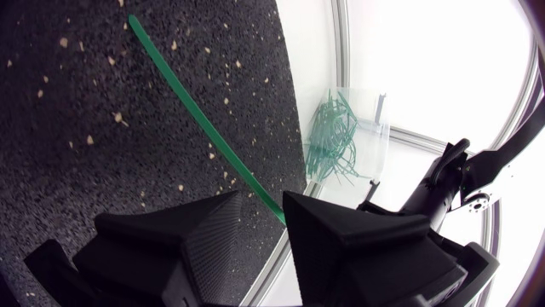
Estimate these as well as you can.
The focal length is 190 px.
**Work out how far pixel (321,75) is from the camera's viewpoint. (in mm) Roughly is fine.**
435

**Depth comparison between pixel (112,154) and pixel (247,274): which is farther?**
pixel (247,274)

**Can you tell how far pixel (271,257) is from the camera (mm)? Roughly is fine.**
464

**closest to cam between pixel (363,132) and pixel (345,192)?**
pixel (363,132)

**Along the viewing direction, how far away is pixel (180,144) (mm)? Roughly is fine.**
133

